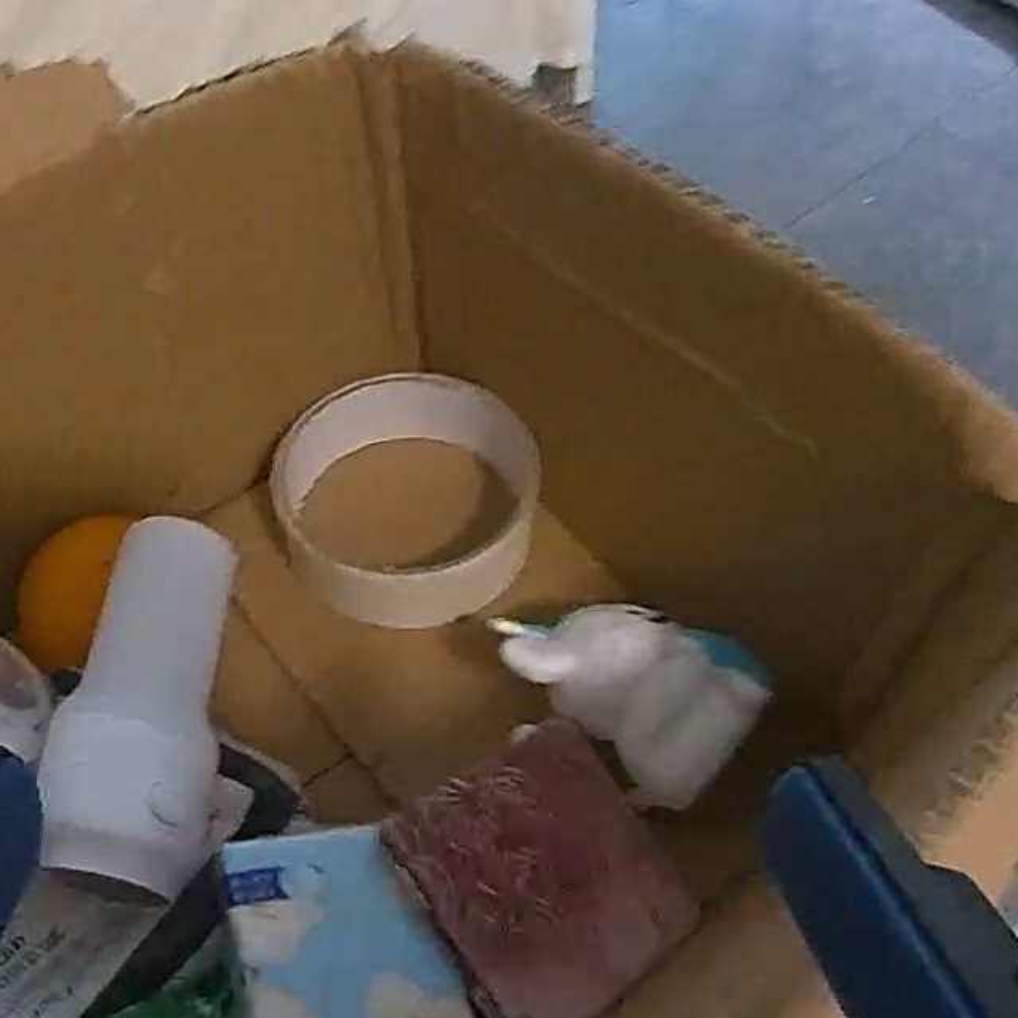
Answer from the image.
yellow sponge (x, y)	Can't see any yellow sponge.
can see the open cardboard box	Yes.
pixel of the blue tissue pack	(354, 980)
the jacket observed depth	No jacket in this image.
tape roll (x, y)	(408, 588)
